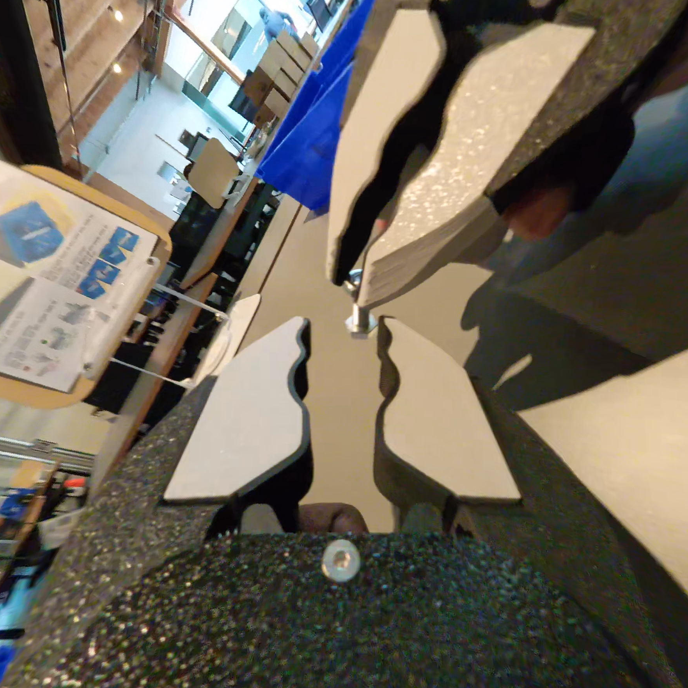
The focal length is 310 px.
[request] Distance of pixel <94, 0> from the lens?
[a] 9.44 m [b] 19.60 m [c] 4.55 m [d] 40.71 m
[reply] c
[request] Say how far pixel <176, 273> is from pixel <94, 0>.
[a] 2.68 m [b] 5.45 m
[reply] b
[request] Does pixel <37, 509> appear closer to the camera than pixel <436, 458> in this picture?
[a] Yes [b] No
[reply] b
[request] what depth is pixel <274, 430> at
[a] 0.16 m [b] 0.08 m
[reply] b
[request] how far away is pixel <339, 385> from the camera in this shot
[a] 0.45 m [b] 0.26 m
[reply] b
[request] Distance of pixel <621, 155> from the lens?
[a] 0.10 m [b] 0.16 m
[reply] a
